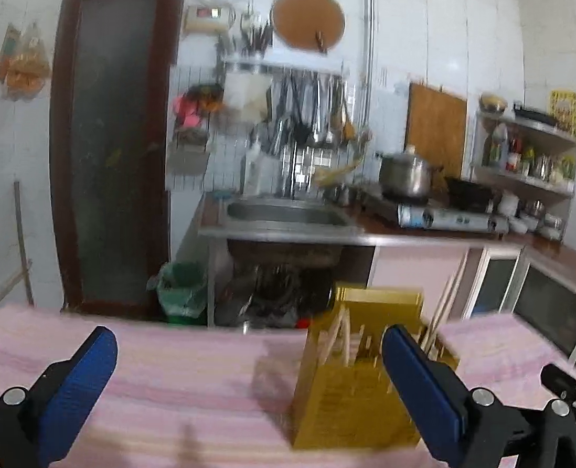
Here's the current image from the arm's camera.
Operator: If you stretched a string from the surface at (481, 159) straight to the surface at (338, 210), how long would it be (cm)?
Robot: Close to 113.0 centimetres.
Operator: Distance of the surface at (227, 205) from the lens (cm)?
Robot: Depth: 128.6 centimetres.
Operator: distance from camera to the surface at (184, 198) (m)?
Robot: Depth: 1.505 metres.
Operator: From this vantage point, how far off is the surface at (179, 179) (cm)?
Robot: The camera is 147.2 centimetres from the surface at (179, 179).
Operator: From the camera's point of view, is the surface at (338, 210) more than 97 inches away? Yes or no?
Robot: no
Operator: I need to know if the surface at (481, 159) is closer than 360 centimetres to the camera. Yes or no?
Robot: yes
